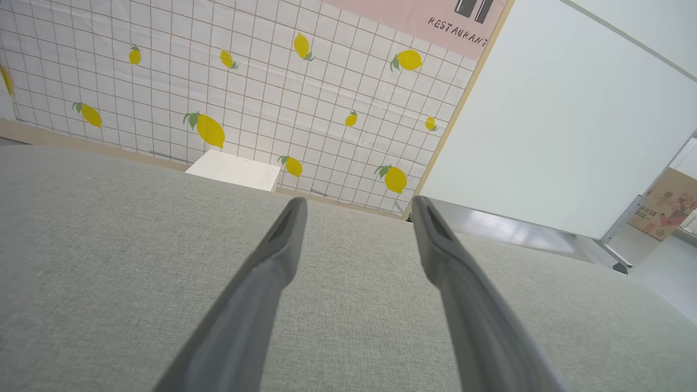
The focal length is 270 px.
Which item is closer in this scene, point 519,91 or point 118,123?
point 118,123

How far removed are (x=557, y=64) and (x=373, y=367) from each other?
3.735ft

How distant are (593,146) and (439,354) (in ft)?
4.268

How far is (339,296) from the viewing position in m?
0.223

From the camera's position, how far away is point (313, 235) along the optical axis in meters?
0.287

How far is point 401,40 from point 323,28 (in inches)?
8.05

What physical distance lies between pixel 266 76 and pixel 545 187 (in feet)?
3.970

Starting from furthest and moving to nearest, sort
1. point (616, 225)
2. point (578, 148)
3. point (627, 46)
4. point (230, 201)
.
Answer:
point (616, 225) → point (578, 148) → point (627, 46) → point (230, 201)

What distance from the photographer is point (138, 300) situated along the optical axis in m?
0.173

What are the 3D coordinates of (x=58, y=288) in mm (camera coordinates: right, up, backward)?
(-190, -68, -162)

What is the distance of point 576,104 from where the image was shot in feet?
3.134

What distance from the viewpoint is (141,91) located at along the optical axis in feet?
2.340

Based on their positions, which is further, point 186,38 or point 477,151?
point 477,151

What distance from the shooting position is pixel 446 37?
2.255 ft

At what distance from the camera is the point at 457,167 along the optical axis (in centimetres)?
106.4

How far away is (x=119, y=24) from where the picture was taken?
2.061ft

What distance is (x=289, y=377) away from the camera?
0.160 metres

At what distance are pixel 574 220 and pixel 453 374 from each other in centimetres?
148.2

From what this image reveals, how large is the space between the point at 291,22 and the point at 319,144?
32.6 cm

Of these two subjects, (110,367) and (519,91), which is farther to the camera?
(519,91)

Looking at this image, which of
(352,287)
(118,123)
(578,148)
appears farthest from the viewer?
(578,148)

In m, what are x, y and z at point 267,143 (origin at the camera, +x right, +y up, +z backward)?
(-0.244, 0.130, -0.807)

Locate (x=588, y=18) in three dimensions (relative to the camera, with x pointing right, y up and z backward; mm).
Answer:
(789, 546, -814)
